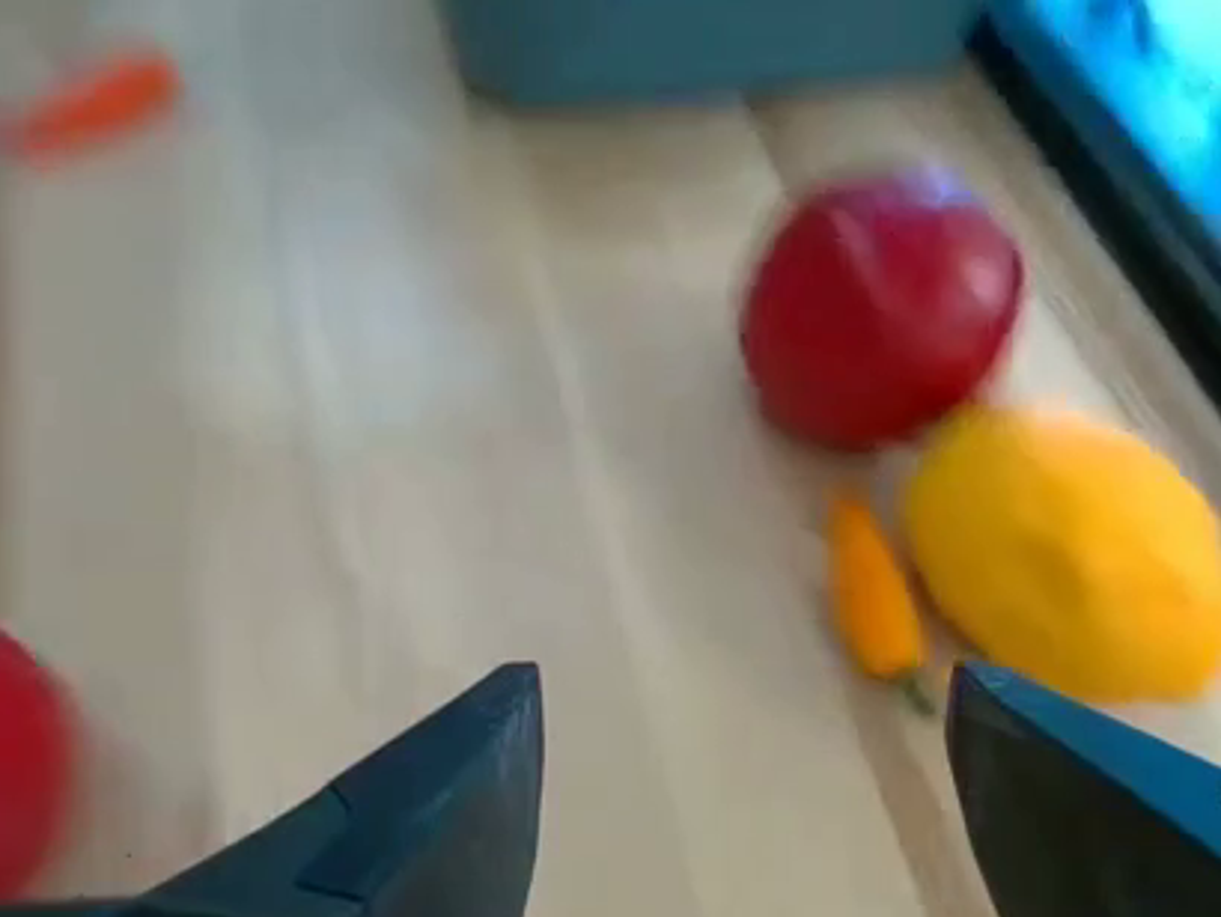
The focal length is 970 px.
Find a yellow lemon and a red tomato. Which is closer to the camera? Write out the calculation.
Yellow lemon: at (1061, 531), depth ≈ 19.4 cm
Red tomato: at (888, 278), depth ≈ 21.7 cm
Depths: 19.4 < 21.7
Closer to the camera: yellow lemon
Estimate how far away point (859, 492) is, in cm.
25.0
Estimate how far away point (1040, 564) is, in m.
0.196
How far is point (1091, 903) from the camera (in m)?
0.077
